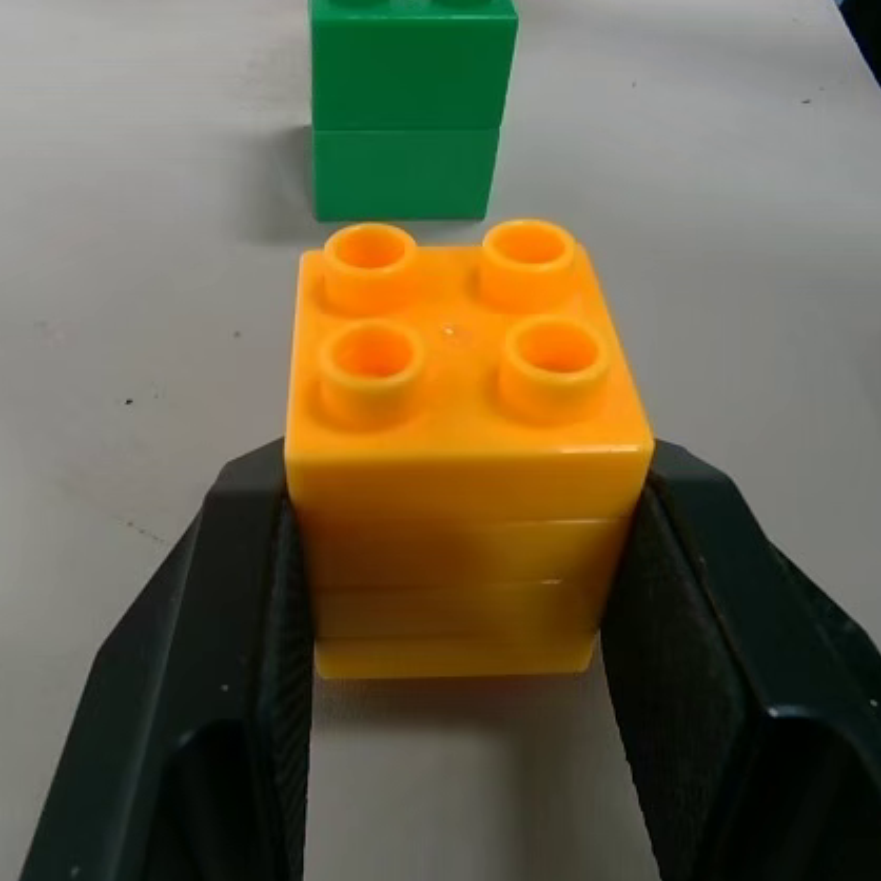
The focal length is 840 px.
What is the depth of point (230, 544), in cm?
7.2
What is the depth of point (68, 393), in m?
0.119
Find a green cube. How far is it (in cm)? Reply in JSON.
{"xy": [409, 5], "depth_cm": 12.2}
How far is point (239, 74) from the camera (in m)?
0.173
